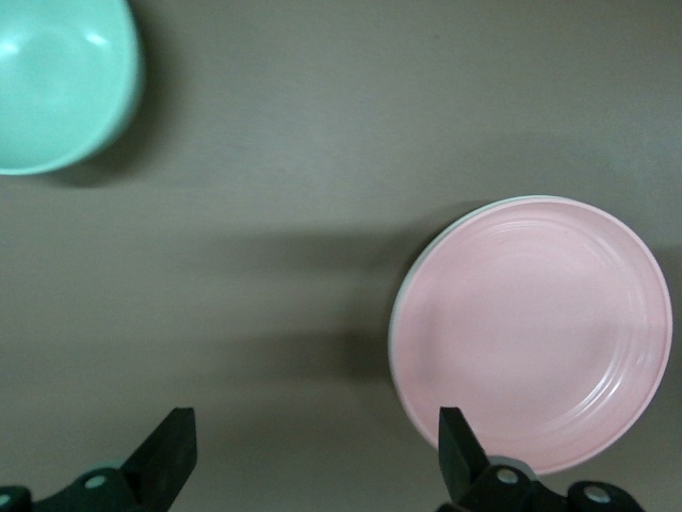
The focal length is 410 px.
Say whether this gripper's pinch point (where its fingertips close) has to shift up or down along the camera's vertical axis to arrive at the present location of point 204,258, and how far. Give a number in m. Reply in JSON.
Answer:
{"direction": "up", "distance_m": 0.064}

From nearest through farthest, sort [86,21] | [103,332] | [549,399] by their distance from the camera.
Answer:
[86,21], [103,332], [549,399]

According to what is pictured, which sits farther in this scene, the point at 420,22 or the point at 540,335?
the point at 540,335

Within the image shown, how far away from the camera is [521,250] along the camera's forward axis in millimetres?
295

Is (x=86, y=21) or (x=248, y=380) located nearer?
(x=86, y=21)

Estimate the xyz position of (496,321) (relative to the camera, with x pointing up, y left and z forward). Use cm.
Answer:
(-4.5, -11.2, 30.3)

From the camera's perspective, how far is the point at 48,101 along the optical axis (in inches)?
9.97

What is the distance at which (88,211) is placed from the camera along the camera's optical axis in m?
0.276

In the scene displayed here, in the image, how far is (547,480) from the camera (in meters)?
0.330

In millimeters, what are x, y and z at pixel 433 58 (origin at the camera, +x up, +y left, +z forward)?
(136, -60, 276)

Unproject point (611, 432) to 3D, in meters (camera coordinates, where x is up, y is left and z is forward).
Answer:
(-0.129, -0.200, 0.307)

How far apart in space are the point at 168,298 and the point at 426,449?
226 mm

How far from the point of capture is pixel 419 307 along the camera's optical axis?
0.950 ft

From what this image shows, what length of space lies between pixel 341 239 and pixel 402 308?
64 millimetres

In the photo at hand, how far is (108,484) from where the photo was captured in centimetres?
10.2

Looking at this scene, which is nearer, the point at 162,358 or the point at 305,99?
the point at 305,99

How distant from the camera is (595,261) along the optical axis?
29.6cm

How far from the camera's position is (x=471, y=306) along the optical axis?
0.299 metres

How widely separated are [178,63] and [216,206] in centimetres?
9.4

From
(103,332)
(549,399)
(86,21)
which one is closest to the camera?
(86,21)

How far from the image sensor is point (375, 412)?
1.028ft

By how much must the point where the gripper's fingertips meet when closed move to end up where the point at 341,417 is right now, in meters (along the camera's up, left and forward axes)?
(-0.056, -0.008, 0.148)

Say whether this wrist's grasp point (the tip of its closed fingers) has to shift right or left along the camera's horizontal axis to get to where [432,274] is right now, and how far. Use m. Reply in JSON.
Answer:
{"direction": "right", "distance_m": 0.071}

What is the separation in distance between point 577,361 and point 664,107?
19.3 cm

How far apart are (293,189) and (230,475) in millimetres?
221

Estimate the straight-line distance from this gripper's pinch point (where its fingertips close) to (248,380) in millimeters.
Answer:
152

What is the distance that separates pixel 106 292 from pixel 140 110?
0.126 meters
